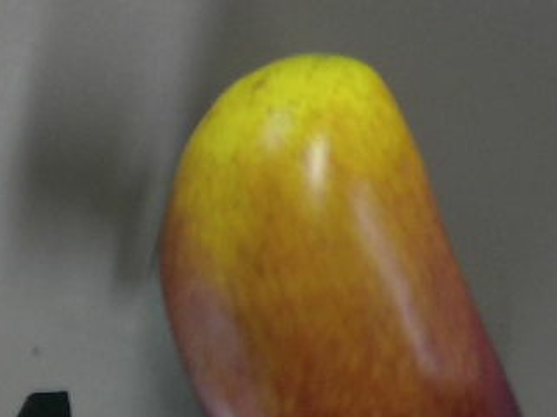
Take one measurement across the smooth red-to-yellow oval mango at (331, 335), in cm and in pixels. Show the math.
Actual span ≈ 5.8 cm
Endpoints: (195, 388), (466, 283)
Apparent span = √((466 − 195)² + (388 − 283)²) = 291 px
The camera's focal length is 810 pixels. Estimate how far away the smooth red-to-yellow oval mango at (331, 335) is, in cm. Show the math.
Distance from the camera = focal length × actual span ÷ apparent span = 810 × 5.8 ÷ 291 = 16.1 cm
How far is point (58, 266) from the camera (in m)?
0.21
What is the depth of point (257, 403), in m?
0.15
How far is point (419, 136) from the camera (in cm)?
19.8
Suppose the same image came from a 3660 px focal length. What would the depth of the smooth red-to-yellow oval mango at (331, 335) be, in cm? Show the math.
Distance from the camera = focal length × actual span ÷ apparent span = 3660 × 5.8 ÷ 291 = 72.9 cm
